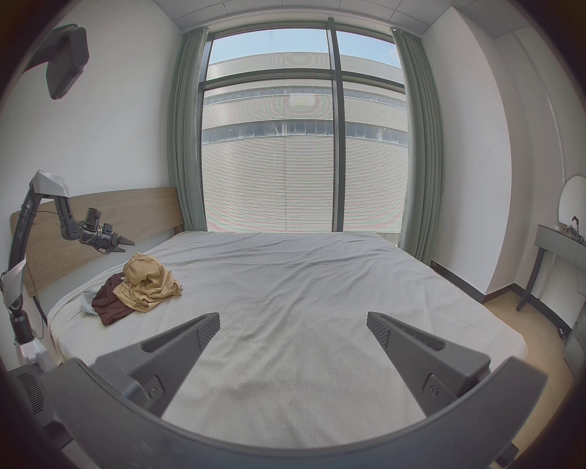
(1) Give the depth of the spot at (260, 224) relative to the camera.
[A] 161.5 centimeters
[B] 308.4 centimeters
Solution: [A]
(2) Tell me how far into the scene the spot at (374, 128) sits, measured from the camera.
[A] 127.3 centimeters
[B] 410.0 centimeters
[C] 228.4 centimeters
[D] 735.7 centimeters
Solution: [A]
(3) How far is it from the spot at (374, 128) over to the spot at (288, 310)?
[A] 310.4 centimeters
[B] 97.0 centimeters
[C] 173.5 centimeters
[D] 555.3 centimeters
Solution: [C]
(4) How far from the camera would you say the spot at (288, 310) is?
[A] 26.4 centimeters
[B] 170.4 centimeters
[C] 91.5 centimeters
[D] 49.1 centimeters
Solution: [D]
